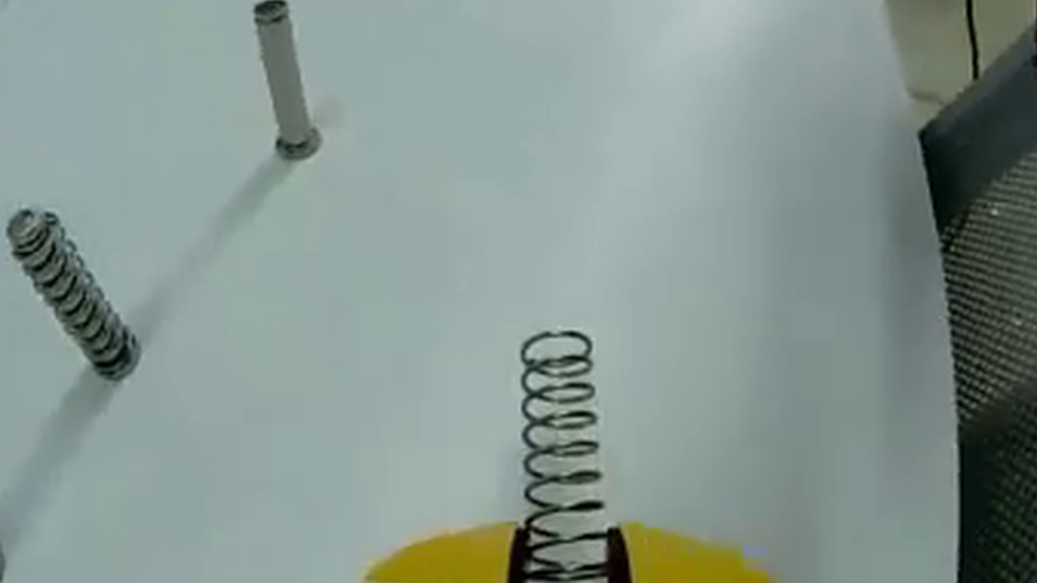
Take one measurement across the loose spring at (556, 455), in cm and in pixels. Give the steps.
Real span: about 1.9 cm
Endpoints: (521, 456), (598, 455)
Span in the image = sqrt((598 - 521)^2 + (456 - 455)^2) = 77 px
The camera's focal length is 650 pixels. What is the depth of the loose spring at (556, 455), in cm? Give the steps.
Depth = focal length * real span / span in the image = 650 * 1.9 / 77 = 16.0 cm
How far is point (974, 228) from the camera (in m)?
0.25
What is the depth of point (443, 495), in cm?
14.4
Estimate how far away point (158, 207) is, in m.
0.20
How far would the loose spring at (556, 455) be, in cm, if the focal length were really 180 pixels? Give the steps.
Depth = focal length * real span / span in the image = 180 * 1.9 / 77 = 4.4 cm
